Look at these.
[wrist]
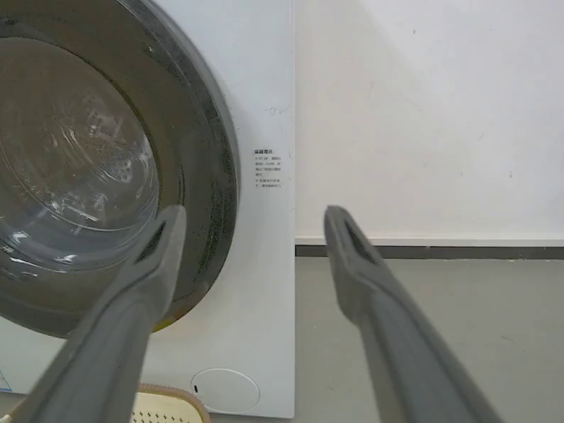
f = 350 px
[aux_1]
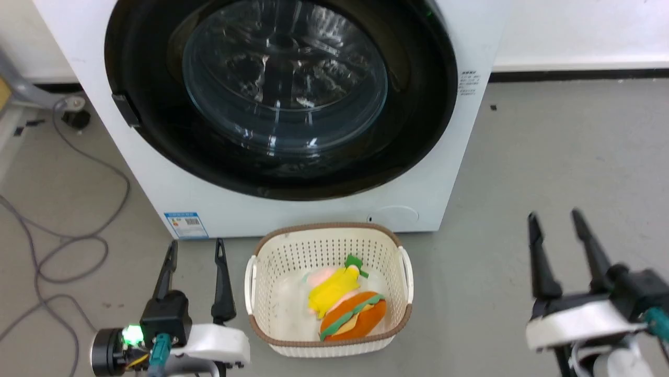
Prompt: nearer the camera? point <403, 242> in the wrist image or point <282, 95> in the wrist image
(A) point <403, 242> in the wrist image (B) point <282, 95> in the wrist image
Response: B

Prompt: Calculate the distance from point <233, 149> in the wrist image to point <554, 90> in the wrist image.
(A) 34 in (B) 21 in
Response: A

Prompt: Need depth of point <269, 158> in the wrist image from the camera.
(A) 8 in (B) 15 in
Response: B

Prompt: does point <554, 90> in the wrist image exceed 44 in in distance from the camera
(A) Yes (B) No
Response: B

